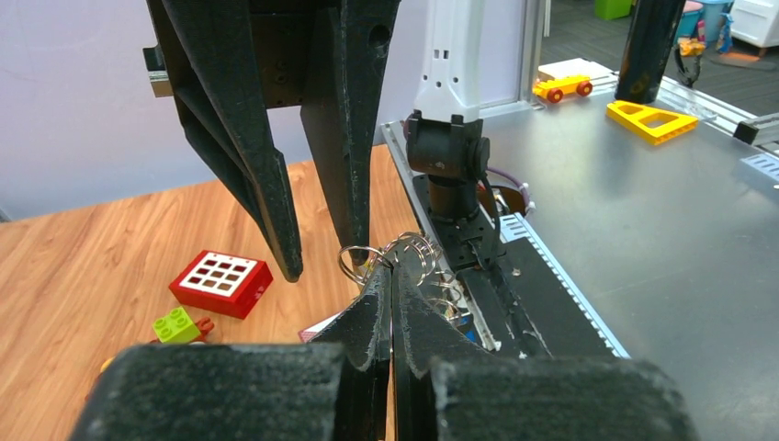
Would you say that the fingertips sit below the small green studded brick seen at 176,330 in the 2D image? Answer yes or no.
No.
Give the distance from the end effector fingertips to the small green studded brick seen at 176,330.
About 33.2 centimeters.
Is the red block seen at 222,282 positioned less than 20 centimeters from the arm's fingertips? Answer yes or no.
No.
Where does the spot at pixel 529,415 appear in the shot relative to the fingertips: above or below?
Below.
